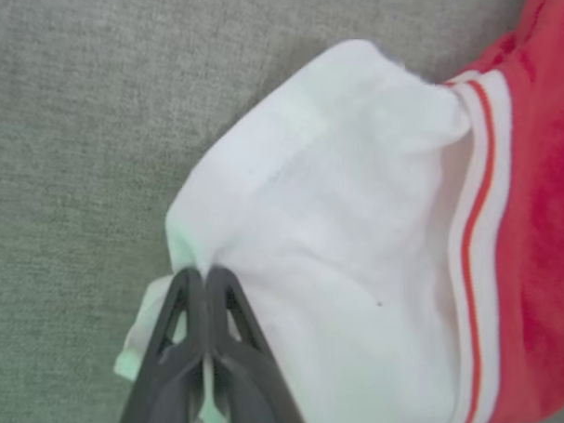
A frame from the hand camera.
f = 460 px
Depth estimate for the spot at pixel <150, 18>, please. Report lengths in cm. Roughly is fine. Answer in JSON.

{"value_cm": 11}

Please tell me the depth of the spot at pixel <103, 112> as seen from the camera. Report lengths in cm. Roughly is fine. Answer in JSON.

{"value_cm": 11}

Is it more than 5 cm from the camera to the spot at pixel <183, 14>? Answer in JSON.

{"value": true}

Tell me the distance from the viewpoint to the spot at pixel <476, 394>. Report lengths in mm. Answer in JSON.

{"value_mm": 129}

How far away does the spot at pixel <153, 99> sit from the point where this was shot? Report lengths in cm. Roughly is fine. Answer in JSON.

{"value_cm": 12}

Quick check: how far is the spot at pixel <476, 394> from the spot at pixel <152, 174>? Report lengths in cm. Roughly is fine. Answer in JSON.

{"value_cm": 10}

